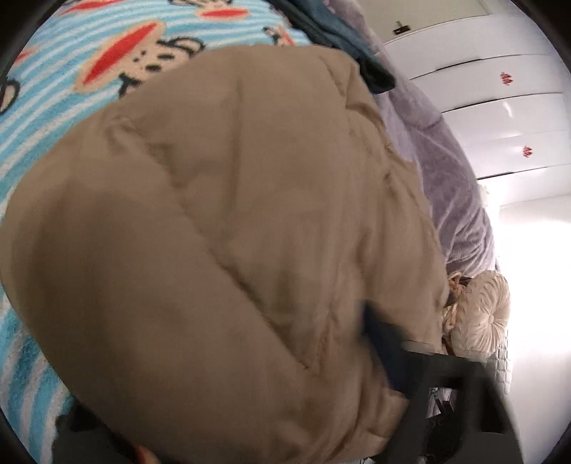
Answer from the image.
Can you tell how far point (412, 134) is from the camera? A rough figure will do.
It's roughly 25 inches from the lens.
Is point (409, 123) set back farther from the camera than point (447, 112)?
No
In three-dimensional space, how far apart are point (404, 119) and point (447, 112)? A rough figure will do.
54 inches or so.
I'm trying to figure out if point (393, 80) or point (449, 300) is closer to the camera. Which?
Point (393, 80) sits closer.
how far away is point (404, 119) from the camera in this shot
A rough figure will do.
It's roughly 24 inches from the lens.
